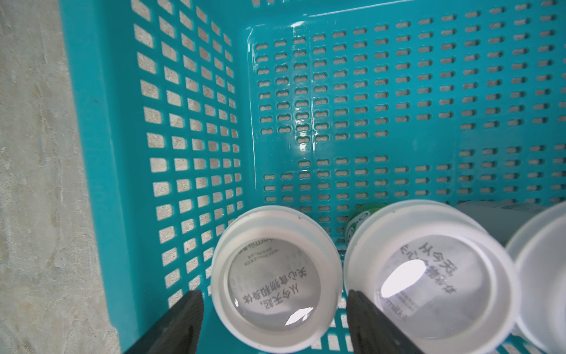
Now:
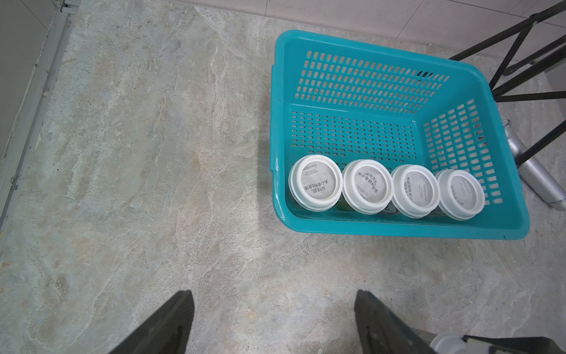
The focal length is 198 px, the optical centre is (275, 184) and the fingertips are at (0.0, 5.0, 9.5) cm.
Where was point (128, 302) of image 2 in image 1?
out of view
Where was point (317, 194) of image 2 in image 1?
[277, 310]
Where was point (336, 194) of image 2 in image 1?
[318, 323]
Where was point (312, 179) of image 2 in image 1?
[265, 270]
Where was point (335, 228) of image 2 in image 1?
out of view
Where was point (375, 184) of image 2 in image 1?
[450, 277]
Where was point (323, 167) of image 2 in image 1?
[290, 245]
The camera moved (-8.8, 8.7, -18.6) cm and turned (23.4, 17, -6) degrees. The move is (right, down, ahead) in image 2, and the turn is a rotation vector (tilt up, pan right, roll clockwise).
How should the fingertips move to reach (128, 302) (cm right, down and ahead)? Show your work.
In image 1: out of view, so can't triangulate
Depth by eye ≈ 24.9 cm
Right of the camera ≈ -18.5 cm
Down from the camera ≈ 13.8 cm
Offset = (right, down, depth) − fingertips = (-18.5, 13.8, 24.9) − (0.0, 5.0, 9.5) = (-18.5, 8.8, 15.4) cm
Between the fingers? no
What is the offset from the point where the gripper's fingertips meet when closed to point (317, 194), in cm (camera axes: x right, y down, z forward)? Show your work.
In image 1: (277, 310)
Lens distortion: small
Without the rotation = (277, 310) rotated by (-23.4, -17, 6) degrees = (172, 490)
Parallax in y = 490 − 194 = 296 px
Pixels from centre = 490 − 184 = 306 px
Depth = (focal length × move down − pixels from centre × move ahead) ÷ parallax = (198 × 8.7 − 306 × (-18.6)) ÷ 296 = (1722.6 − (-5691.6)) ÷ 296 = 7414.2 ÷ 296 = 25.0 cm
Right of the camera = (x − centre x) × depth ÷ focal length = (317 − 275) × 25.0 ÷ 198 = 5.3 cm
Down from the camera = (y − centre y) × depth ÷ focal length = (194 − 184) × 25.0 ÷ 198 = 1.3 cm
Offset = (right, down, depth) − fingertips = (5.3, 1.3, 25.0) − (0.0, 5.0, 9.5) = (5.3, -3.7, 15.5) cm
Between the fingers? no
